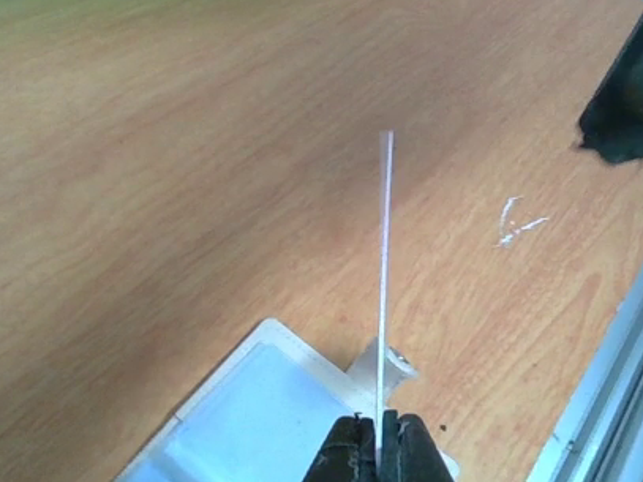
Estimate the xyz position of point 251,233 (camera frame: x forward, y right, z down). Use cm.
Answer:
(29.2, -3.2, -0.4)

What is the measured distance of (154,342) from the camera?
0.251 m

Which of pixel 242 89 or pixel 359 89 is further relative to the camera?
pixel 359 89

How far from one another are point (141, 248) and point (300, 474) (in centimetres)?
11.5

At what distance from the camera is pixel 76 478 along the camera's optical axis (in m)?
0.219

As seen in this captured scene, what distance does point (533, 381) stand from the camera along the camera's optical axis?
0.967 feet

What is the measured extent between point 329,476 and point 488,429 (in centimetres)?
22.2

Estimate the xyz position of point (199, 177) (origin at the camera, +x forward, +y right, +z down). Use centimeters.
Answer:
(30.0, -5.7, -3.0)

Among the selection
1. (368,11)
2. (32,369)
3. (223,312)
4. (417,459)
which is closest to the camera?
(417,459)

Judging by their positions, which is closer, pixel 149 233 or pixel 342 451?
pixel 342 451

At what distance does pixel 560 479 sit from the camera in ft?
0.901

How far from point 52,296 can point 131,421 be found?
0.193 feet

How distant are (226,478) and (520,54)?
0.361 m

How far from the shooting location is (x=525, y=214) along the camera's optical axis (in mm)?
356

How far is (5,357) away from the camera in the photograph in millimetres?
233

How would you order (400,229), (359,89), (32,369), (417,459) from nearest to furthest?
(417,459), (32,369), (400,229), (359,89)

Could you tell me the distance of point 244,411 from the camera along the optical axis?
0.790 ft

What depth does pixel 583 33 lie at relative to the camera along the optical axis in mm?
491

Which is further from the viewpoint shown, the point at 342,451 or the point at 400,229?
the point at 400,229

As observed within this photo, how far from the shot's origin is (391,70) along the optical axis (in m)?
0.387

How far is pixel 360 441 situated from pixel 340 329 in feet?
0.637

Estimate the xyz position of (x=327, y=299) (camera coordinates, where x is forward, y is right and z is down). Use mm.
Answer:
(285, 3, 27)

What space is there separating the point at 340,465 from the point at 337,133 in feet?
0.921
